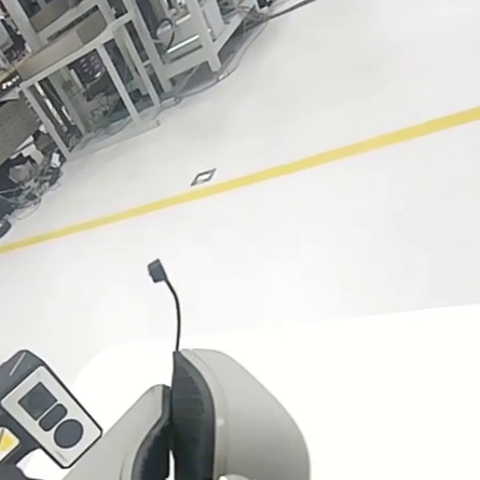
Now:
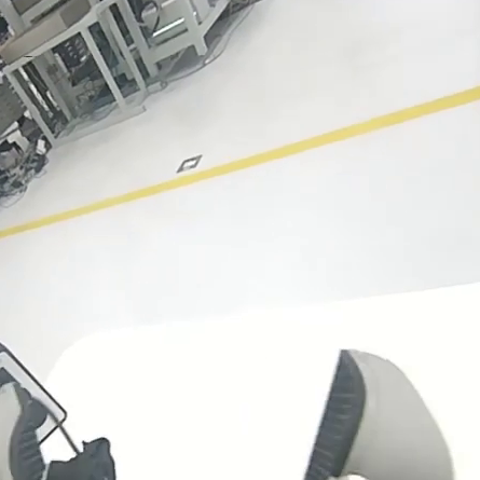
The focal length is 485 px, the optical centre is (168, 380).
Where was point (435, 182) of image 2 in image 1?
[452, 197]
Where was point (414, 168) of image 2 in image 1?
[431, 183]
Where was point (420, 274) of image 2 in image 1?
[438, 288]
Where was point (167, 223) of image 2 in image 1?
[181, 236]
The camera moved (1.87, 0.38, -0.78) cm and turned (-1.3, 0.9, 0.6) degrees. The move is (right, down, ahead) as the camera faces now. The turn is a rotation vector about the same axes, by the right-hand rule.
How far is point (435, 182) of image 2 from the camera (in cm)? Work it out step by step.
Same point in image 1: (452, 197)
Lens distortion: small
Without the rotation = (452, 197) rotated by (1.3, -0.9, -0.6) degrees = (442, 183)
Parallax in x = 442 - 435 = 7 px, too small to triangulate
Depth by eye ≈ 156.4 cm
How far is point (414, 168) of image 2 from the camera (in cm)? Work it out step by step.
Same point in image 1: (431, 183)
Lens distortion: small
Without the rotation = (431, 183) rotated by (1.3, -0.9, -0.6) degrees = (422, 169)
Parallax in x = 422 - 414 = 8 px, too small to triangulate
Depth by eye ≈ 164.8 cm
